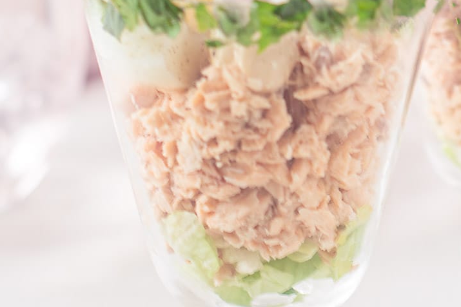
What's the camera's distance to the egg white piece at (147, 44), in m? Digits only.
0.443
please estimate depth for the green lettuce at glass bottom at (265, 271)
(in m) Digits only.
0.465
